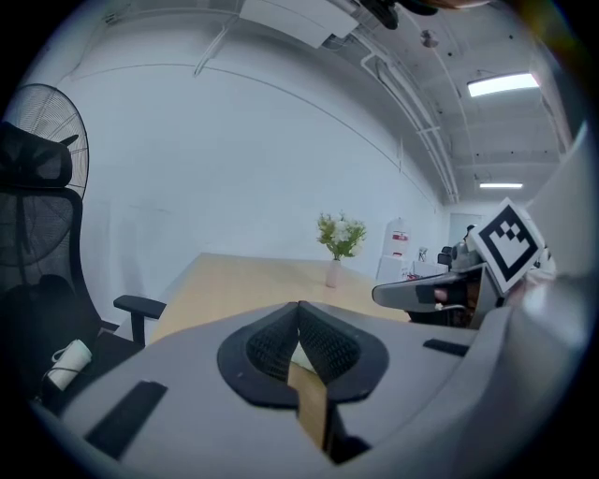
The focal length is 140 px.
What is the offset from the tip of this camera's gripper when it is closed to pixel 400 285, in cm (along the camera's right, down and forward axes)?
(9.4, -0.4, 0.9)

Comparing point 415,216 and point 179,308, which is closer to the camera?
point 179,308

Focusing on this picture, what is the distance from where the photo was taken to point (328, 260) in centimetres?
122.2

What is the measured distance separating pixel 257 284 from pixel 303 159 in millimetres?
946

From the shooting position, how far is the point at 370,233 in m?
1.478

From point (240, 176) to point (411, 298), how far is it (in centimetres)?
96.6

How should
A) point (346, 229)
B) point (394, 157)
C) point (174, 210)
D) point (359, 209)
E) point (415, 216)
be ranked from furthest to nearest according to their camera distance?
point (415, 216), point (394, 157), point (359, 209), point (174, 210), point (346, 229)

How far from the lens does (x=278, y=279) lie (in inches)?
23.75

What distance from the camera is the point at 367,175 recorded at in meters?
1.374

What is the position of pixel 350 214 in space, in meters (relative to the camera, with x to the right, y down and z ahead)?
(0.498, -0.212, 1.294)

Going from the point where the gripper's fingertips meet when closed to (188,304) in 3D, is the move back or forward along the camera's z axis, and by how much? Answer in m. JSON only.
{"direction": "forward", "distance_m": 0.174}

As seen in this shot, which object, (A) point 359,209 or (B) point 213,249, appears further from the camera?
(A) point 359,209

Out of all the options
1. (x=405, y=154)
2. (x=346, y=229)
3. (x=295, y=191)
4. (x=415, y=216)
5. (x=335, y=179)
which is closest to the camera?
(x=346, y=229)

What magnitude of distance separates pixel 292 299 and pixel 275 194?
28.38 inches

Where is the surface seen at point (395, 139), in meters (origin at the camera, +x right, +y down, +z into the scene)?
(1.507, -1.510, 1.678)

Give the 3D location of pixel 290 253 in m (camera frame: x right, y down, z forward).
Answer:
(-0.058, 0.121, 1.043)

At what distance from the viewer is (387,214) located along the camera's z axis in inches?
64.50

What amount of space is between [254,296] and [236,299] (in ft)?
0.201

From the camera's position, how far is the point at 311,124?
3.294 ft

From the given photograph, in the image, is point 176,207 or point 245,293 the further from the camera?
point 176,207

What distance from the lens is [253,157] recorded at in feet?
2.756

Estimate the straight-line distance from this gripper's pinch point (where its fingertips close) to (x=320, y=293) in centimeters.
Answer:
46.1

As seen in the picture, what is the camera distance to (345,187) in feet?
4.043

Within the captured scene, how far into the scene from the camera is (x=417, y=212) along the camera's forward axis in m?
2.220

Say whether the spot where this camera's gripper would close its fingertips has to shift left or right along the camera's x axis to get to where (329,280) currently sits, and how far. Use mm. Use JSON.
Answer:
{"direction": "right", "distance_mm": 134}

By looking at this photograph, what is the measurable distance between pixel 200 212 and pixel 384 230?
1.888 metres

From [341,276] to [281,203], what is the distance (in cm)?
62.2
